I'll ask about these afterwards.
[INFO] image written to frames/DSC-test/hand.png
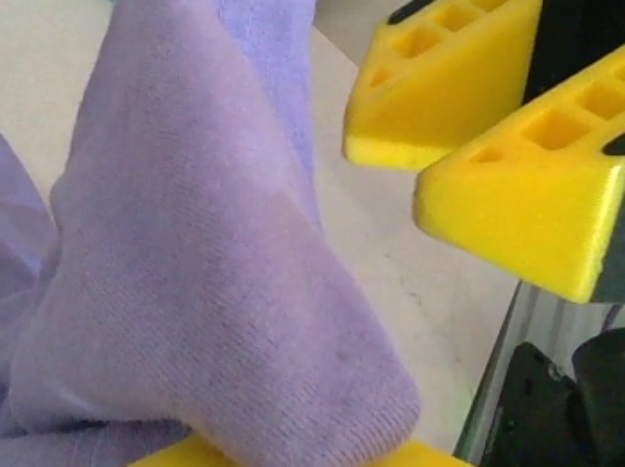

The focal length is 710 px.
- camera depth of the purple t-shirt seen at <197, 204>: 90 mm
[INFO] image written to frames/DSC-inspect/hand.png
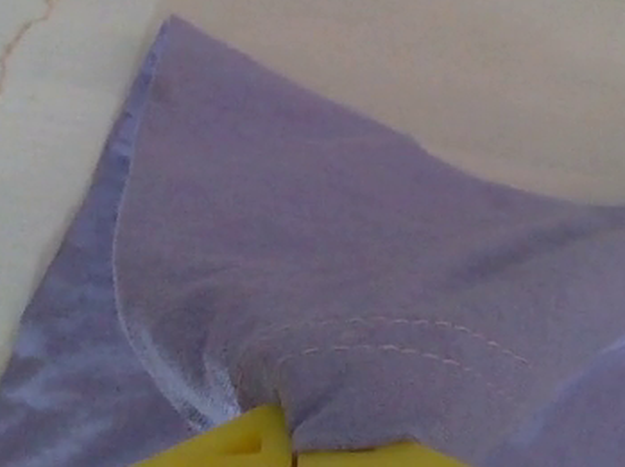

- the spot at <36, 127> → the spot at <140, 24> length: 46 mm
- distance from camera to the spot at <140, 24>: 216 mm
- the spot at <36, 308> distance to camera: 208 mm
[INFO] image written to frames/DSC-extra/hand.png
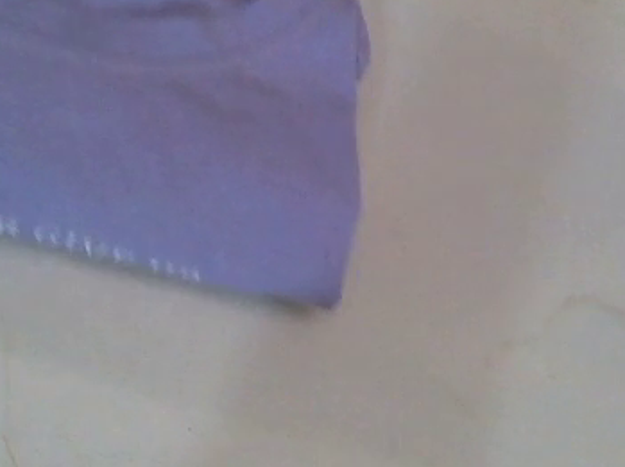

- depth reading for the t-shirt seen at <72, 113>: 233 mm
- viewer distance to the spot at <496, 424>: 301 mm
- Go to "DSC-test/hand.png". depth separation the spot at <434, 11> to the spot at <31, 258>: 167 mm
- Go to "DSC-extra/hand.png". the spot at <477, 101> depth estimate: 377 mm
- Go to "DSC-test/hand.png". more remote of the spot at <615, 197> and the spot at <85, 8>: the spot at <85, 8>
